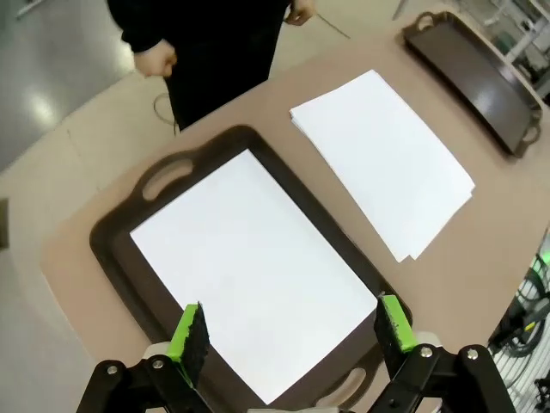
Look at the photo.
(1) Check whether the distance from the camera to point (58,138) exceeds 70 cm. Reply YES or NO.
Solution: YES
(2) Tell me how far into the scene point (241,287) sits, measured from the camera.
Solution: 40.7 cm, roughly.
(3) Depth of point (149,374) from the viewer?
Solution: It's 9.0 cm away.
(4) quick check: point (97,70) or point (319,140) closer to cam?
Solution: Point (319,140) is closer.
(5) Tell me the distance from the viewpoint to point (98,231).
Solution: Close to 38.8 cm.
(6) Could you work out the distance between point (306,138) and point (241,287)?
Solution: Close to 25.0 cm.
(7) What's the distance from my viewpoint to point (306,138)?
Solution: I'd say 48.0 cm.
